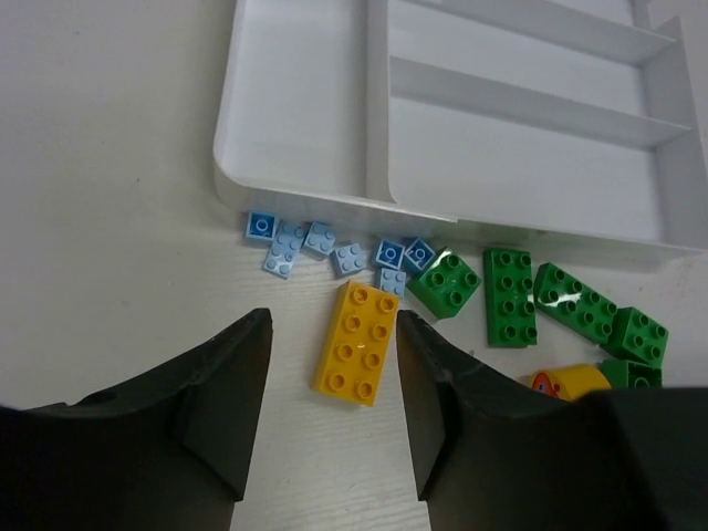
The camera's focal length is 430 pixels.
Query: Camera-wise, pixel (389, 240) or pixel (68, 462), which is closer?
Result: pixel (68, 462)
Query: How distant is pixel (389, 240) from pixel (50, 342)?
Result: 191 millimeters
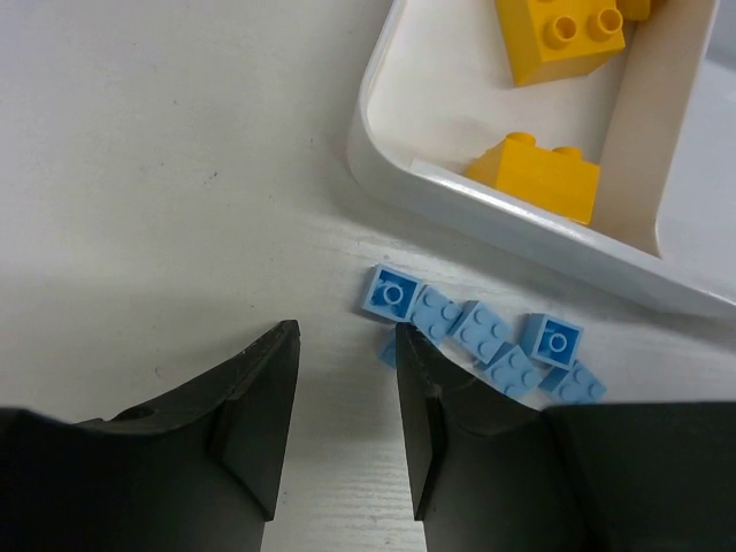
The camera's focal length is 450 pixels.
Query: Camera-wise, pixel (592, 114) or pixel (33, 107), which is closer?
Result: pixel (33, 107)
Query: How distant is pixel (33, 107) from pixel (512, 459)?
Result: 175 millimeters
